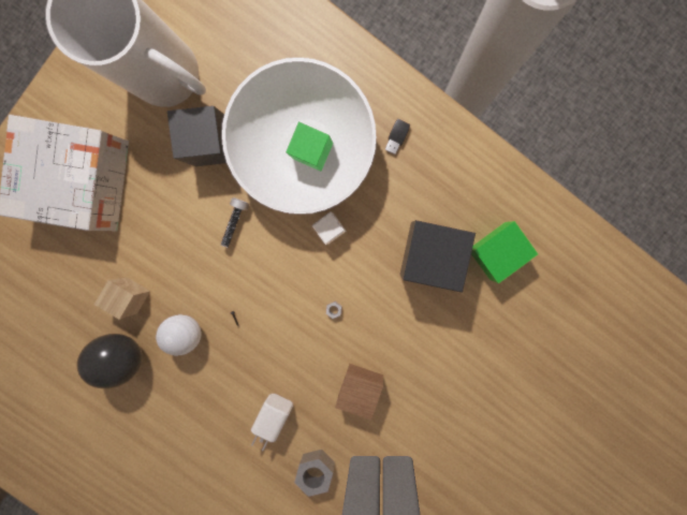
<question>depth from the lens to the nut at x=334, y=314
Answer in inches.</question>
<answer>From where the picture was taken, the nut at x=334, y=314 is about 17.1 in away.</answer>
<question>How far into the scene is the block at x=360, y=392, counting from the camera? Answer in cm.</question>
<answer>The block at x=360, y=392 has a depth from the camera of 40.9 cm.</answer>
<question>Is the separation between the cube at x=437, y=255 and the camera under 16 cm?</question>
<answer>no</answer>
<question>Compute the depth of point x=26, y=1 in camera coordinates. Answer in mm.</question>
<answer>Point x=26, y=1 appears at a camera distance of 1404 mm.</answer>
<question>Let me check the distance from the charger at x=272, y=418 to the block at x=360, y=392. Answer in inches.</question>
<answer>The direct distance between the charger at x=272, y=418 and the block at x=360, y=392 works out to 3.9 in.</answer>
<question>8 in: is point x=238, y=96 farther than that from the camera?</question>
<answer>yes</answer>
